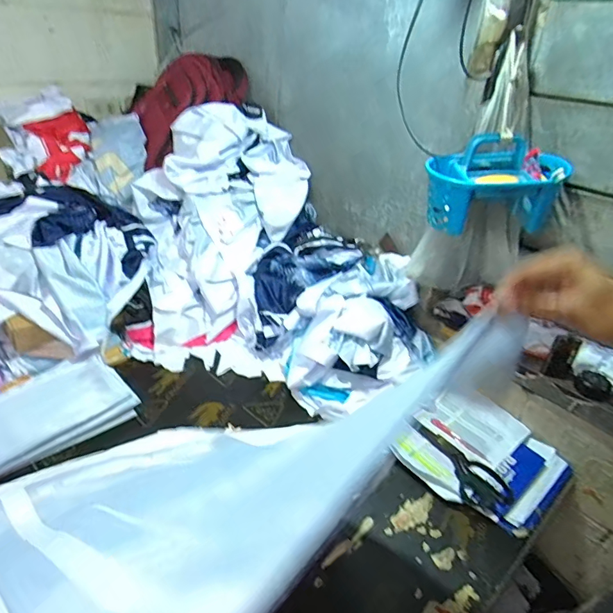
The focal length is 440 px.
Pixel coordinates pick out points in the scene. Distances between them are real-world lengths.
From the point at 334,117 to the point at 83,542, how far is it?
1.049 meters

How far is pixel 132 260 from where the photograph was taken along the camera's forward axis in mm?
1087

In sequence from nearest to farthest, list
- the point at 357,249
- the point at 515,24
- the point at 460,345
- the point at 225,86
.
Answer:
the point at 515,24 < the point at 460,345 < the point at 357,249 < the point at 225,86

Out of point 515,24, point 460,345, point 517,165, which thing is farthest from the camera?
point 460,345

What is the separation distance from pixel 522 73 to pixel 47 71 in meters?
1.349

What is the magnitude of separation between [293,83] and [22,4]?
2.656ft

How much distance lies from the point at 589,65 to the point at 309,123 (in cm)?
68.1

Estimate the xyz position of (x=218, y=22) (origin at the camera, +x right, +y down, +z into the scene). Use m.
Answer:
(-0.266, -0.856, 1.317)

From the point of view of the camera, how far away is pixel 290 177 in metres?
1.233

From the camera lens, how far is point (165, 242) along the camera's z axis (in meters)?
1.203

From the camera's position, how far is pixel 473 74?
0.759 m

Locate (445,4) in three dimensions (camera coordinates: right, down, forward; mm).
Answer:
(244, -529, 764)

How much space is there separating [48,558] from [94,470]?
0.236m

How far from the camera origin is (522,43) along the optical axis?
0.727 m

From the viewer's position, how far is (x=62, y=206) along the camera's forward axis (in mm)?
1035

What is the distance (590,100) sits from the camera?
2.428 ft

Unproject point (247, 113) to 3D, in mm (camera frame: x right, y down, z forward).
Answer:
(-164, -536, 1209)

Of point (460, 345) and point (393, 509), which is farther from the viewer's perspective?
point (460, 345)

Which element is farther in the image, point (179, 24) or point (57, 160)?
point (179, 24)

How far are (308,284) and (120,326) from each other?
488 millimetres

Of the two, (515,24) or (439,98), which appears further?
(439,98)

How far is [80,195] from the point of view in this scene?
3.502ft

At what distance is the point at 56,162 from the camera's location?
3.896ft
